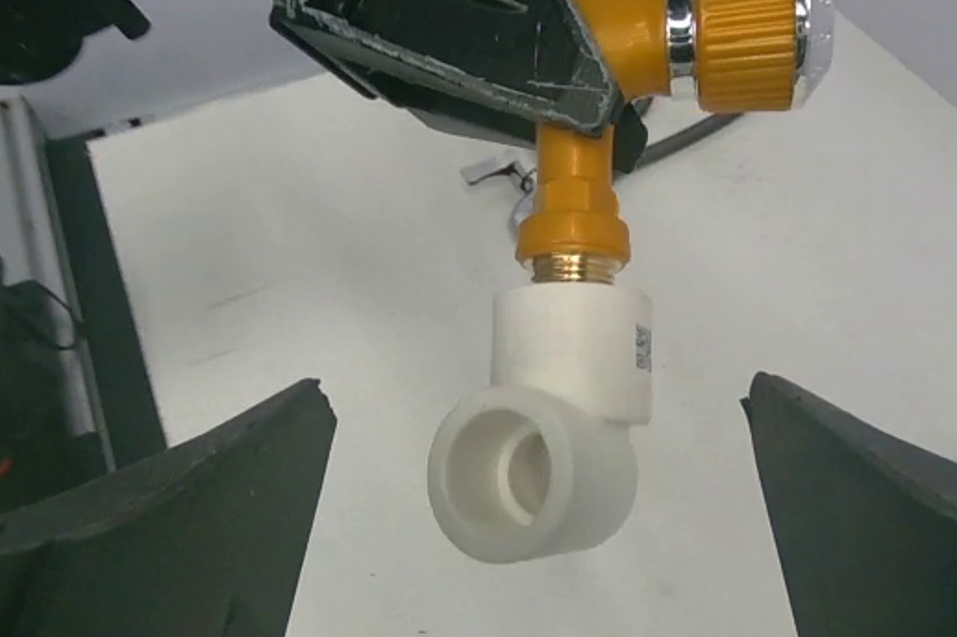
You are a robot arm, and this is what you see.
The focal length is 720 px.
(1) which way should the gripper go, right or left, to give the silver fitting at (682,15) more room?
Solution: left
(2) Horizontally in the image, is the silver fitting at (682,15) on the left or the right of the white elbow fitting at (534,473)?
Solution: right
(3) The silver fitting at (682,15) is the goal: which vertical direction on screen gets the white elbow fitting at (534,473) there?
Solution: up
